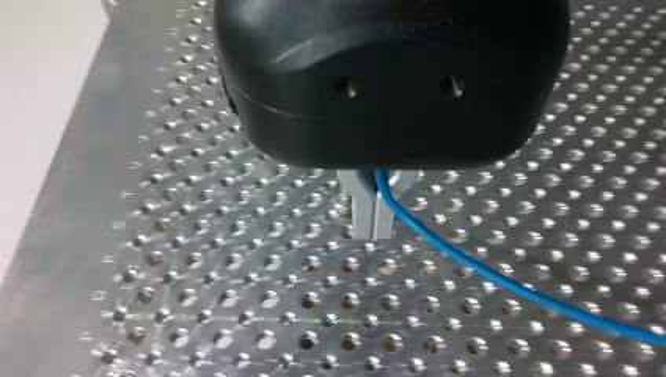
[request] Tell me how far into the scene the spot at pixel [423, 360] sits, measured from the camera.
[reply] approximately 22.4 cm
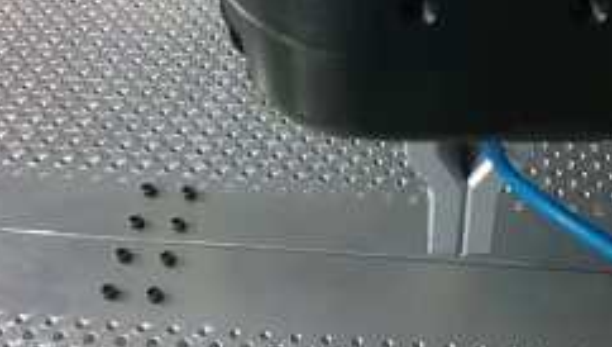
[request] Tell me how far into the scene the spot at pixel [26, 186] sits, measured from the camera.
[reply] approximately 60.8 cm
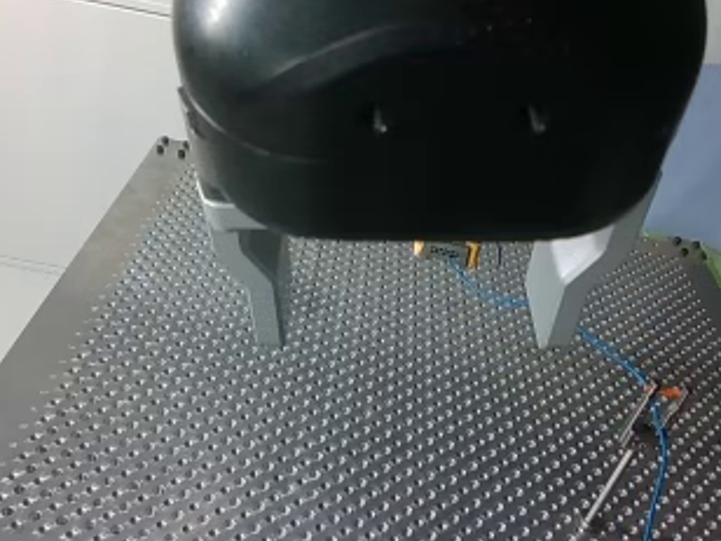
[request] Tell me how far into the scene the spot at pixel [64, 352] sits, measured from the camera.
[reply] approximately 66.1 cm
